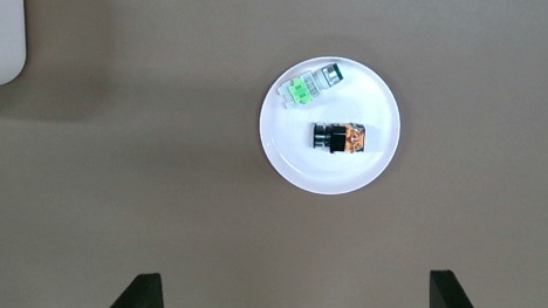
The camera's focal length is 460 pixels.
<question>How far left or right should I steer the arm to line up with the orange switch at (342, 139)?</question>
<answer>3.6 cm to the right</answer>
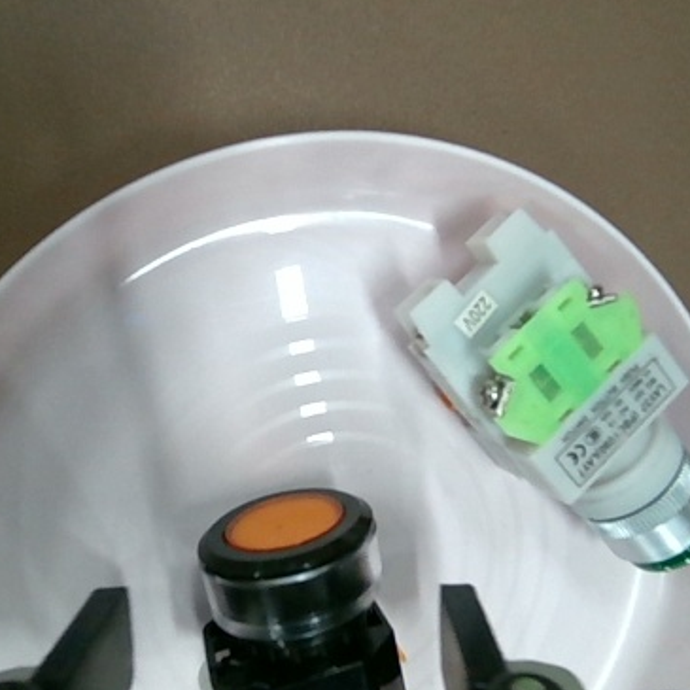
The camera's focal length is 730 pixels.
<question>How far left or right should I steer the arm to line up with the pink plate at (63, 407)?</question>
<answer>4.2 cm to the left</answer>
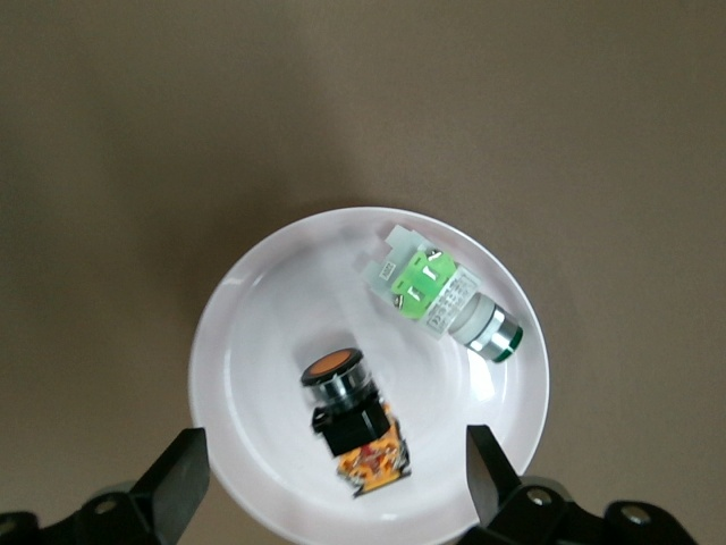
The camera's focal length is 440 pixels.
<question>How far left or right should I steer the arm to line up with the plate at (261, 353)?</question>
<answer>4.5 cm to the left</answer>
